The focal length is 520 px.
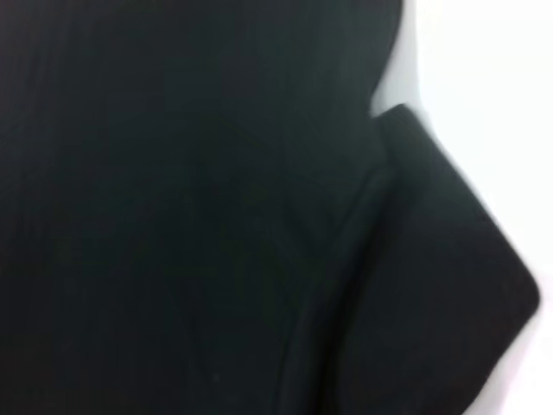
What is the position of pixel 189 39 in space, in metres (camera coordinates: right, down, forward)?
(-0.060, -0.110, 0.343)

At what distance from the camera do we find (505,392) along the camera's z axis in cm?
19.3

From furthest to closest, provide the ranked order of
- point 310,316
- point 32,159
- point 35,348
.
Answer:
point 32,159 > point 35,348 > point 310,316

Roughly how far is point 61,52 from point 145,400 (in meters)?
0.271

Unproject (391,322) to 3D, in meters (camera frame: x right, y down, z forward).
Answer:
(0.046, 0.047, 0.218)

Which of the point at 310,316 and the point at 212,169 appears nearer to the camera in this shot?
the point at 310,316

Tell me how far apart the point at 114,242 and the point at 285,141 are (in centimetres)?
11.2

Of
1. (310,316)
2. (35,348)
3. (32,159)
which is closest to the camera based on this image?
(310,316)

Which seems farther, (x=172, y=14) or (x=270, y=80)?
(x=172, y=14)

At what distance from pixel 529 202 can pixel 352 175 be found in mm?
78

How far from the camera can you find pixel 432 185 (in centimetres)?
23.7

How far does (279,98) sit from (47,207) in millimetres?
161

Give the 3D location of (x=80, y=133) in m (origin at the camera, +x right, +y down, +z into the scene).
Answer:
(-0.132, -0.049, 0.346)

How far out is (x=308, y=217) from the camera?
25.4 cm

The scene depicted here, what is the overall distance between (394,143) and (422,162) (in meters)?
0.018

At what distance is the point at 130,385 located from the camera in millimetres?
252

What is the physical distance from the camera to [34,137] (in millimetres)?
362

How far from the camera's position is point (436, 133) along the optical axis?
0.814ft

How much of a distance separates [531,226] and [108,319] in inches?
8.13

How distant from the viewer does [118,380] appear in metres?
0.256

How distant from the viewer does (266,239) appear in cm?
25.8

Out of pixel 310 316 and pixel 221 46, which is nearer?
pixel 310 316

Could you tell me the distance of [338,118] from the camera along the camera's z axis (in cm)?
27.1
